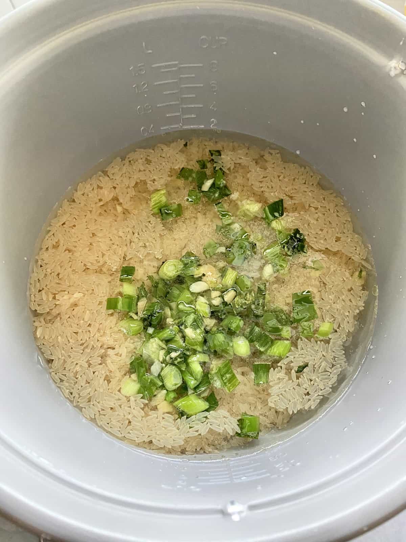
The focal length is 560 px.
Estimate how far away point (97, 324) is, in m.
0.29
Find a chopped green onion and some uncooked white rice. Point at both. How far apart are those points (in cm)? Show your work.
Chopped green onion: at (191, 405), depth ≈ 28.2 cm
Uncooked white rice: at (144, 245), depth ≈ 31.1 cm
Offset in the image plane ≈ 8.6 cm
Depth offset = 31.1 − 28.2 = 2.9 cm
Total distance = √(offset in the image plane² + depth offset²) = √(8.6² + 2.9²) = 9.1 cm
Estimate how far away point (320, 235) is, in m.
0.31
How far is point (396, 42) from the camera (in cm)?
24.2
